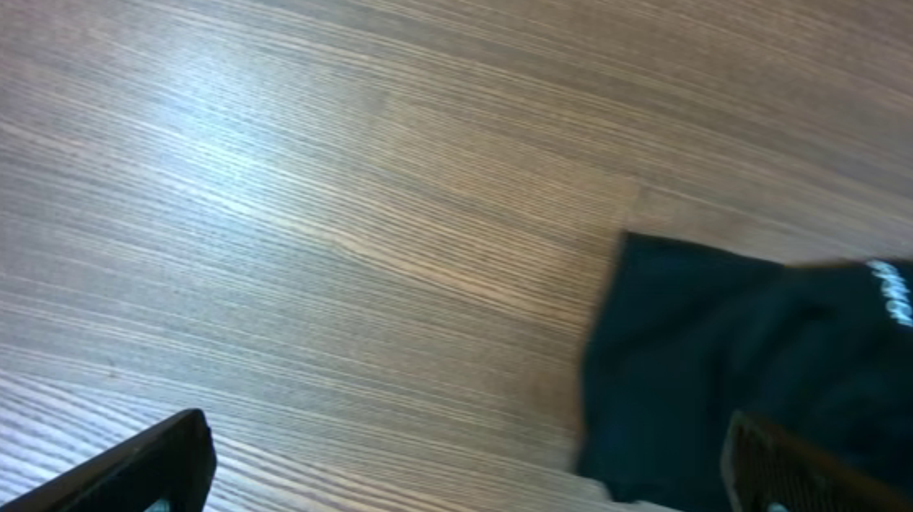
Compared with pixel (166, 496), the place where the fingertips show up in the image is higher.
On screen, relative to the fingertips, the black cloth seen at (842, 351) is higher.
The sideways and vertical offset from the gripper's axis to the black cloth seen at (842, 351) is 23 cm right and 13 cm down.
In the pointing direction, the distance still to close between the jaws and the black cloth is 20 cm.
